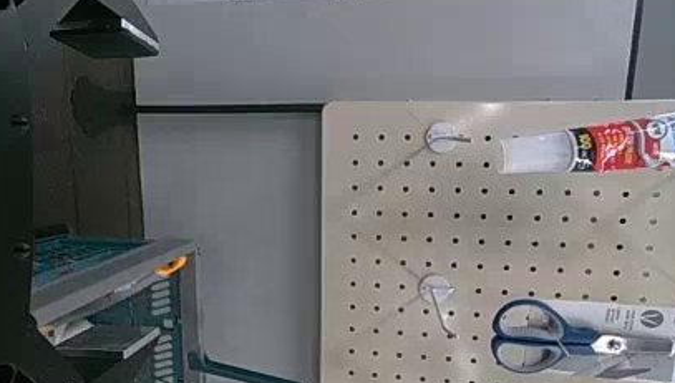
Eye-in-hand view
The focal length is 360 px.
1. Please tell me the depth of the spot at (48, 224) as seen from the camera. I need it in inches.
About 14.5 in
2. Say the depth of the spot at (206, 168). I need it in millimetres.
About 473 mm
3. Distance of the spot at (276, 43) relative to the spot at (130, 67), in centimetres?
About 19.5 cm
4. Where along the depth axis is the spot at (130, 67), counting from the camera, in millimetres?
About 463 mm
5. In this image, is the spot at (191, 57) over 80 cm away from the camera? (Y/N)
N
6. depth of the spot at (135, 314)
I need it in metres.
About 0.363 m
